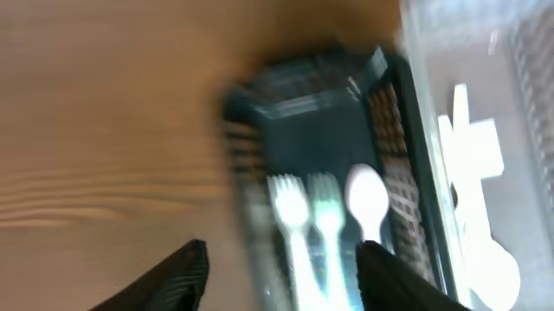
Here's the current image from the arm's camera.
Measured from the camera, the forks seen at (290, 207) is 26.8cm away.
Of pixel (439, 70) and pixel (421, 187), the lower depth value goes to pixel (421, 187).
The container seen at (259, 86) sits 26.8cm from the camera.
